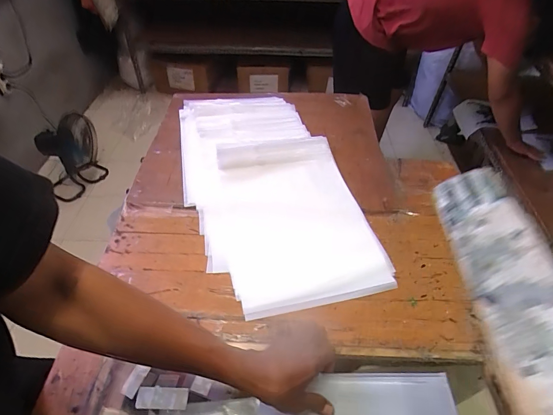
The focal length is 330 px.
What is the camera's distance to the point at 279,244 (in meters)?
0.633

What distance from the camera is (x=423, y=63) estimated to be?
2.089 metres

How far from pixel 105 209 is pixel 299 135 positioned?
132.4 cm

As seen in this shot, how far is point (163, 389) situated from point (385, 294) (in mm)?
379

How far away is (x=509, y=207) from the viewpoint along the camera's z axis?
0.182 m

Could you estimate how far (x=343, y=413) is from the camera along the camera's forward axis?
0.454m

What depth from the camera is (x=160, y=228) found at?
2.148 ft

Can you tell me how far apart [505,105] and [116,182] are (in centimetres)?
182.9

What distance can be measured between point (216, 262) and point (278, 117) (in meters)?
0.441

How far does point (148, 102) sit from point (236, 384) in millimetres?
1922

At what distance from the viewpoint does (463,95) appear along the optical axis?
2029 millimetres

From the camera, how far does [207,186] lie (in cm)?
70.8

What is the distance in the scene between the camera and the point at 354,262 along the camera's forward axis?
2.022 feet

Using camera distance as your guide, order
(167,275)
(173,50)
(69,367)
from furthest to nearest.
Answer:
1. (173,50)
2. (167,275)
3. (69,367)

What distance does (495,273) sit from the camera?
16.7 cm

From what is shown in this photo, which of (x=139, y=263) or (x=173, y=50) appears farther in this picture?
(x=173, y=50)

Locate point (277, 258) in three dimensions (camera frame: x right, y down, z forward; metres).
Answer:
(0.002, 0.094, 0.613)

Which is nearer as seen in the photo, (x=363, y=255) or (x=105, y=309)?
(x=105, y=309)

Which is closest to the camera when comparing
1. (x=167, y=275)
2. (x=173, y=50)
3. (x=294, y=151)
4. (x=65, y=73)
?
(x=167, y=275)

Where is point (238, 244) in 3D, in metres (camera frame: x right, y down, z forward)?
(-0.073, 0.072, 0.642)

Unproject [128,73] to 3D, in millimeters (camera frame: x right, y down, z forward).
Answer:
(-911, -825, 2052)

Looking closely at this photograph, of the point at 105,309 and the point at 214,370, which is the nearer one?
the point at 105,309

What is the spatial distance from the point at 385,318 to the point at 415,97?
215.5 centimetres
